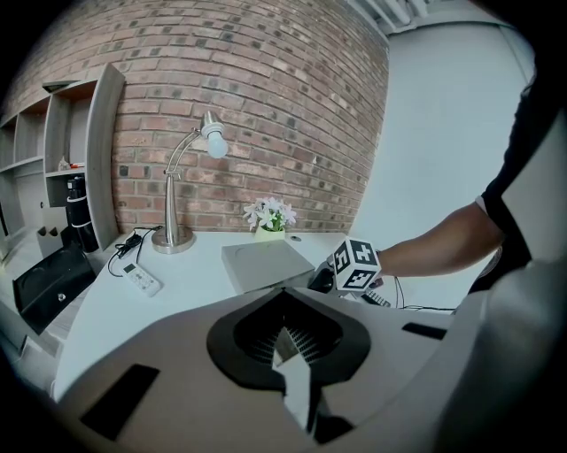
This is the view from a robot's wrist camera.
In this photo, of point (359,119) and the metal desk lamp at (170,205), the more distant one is point (359,119).
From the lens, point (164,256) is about 33.4 centimetres away.
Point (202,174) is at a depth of 43.8 centimetres.
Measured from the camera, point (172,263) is 32.4 centimetres away.
